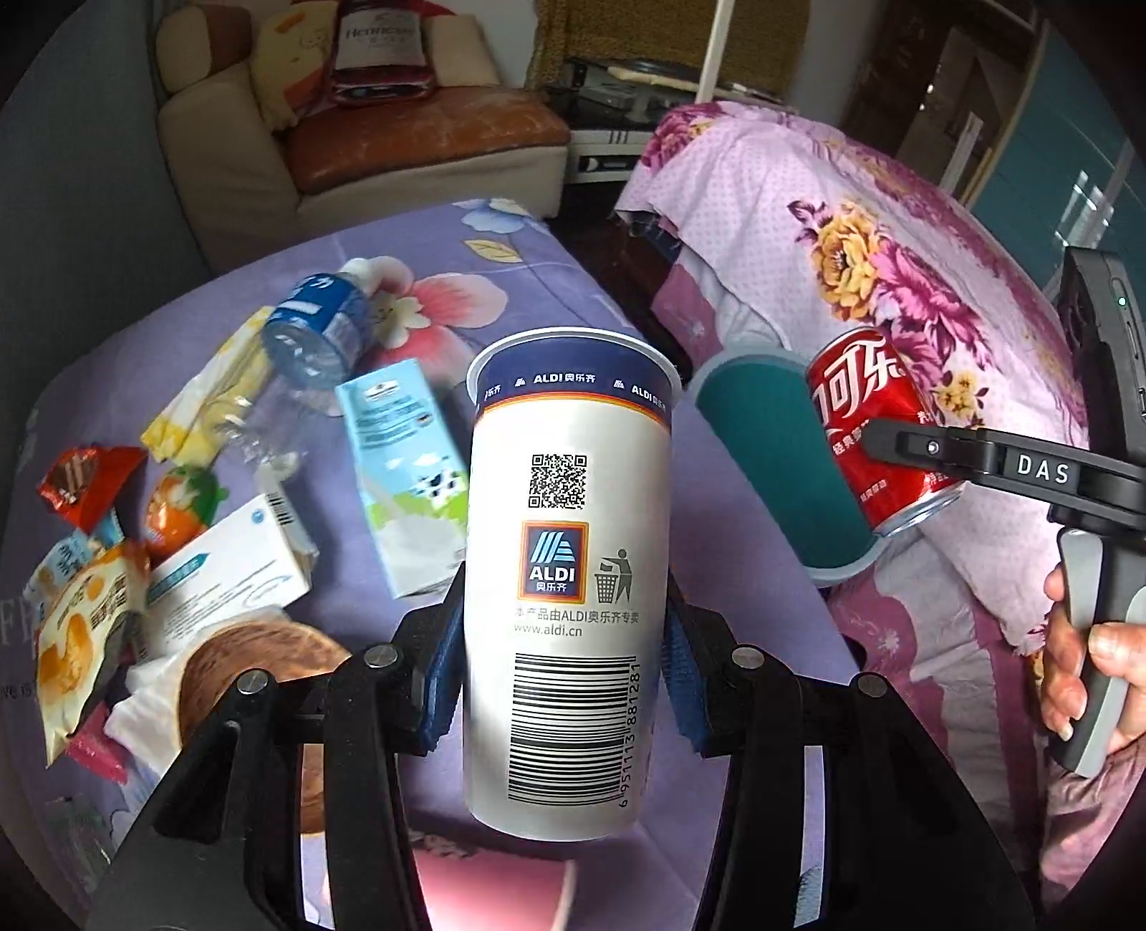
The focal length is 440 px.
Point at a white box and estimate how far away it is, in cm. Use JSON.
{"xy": [230, 573], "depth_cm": 16.9}
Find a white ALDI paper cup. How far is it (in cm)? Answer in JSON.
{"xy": [566, 573], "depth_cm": 8.4}
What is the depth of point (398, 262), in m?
0.319
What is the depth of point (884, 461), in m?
0.153
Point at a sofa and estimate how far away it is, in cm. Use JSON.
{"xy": [387, 129], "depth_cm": 68.5}
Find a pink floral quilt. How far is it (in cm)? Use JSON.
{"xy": [896, 273], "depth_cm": 34.7}
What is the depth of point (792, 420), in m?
0.444
